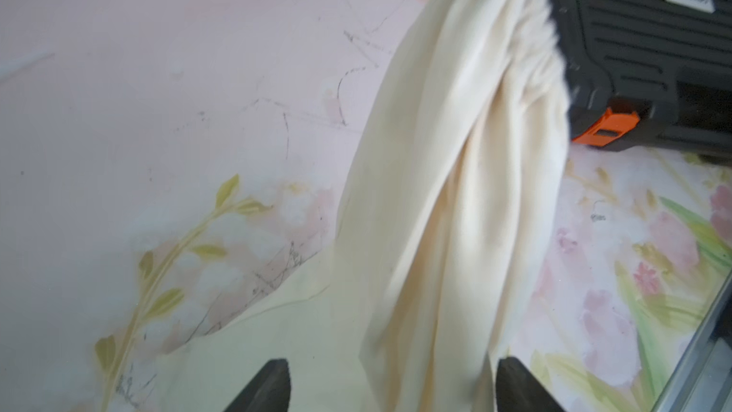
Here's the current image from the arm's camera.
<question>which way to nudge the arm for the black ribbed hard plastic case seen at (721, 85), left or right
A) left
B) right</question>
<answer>B)</answer>
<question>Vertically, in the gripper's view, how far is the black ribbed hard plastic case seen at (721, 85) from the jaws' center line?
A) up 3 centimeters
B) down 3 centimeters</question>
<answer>A)</answer>
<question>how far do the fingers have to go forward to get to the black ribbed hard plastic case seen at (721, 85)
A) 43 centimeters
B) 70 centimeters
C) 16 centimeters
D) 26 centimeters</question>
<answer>D)</answer>
